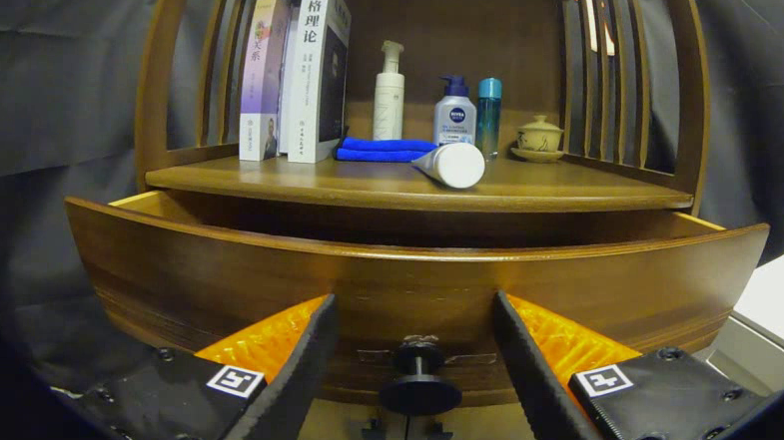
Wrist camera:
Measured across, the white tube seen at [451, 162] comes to four centimetres.
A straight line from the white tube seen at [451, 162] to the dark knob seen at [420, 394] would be eighteen centimetres long.
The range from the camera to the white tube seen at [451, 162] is twenty-five centimetres.
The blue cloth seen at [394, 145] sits forty-one centimetres from the camera.
